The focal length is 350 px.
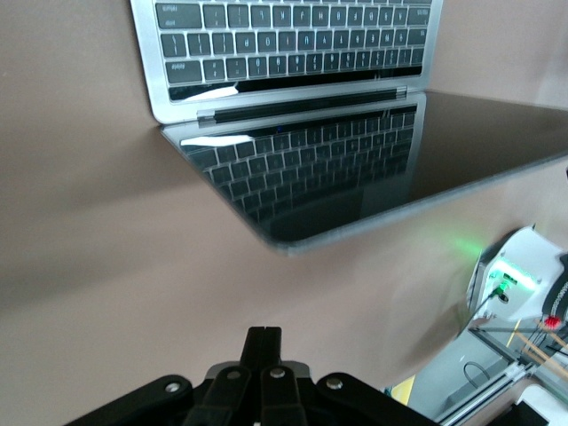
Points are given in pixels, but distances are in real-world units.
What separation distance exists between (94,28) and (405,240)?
0.46 meters

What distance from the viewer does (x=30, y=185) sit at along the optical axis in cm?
24.9

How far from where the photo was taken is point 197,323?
38.6 centimetres

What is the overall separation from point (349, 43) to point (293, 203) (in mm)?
247

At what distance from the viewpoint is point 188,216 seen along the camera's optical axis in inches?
12.74

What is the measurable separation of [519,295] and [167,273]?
0.68m

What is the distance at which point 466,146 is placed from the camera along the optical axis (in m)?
0.20

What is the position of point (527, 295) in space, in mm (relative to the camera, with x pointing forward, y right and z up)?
(658, 465, -153)

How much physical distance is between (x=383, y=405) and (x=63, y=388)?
0.36 m

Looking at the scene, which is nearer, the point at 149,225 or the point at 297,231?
the point at 297,231

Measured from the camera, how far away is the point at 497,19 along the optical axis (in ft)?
1.36

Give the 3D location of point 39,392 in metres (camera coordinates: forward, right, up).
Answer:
(0.324, -0.235, -0.167)

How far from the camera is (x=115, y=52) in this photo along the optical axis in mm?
240

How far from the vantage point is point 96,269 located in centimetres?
30.1

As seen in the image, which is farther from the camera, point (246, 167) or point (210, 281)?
point (210, 281)

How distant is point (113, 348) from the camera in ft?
1.13

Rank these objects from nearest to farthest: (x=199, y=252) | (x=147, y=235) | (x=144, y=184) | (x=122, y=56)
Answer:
(x=122, y=56)
(x=144, y=184)
(x=147, y=235)
(x=199, y=252)

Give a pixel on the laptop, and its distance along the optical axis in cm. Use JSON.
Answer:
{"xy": [355, 169], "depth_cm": 17.3}
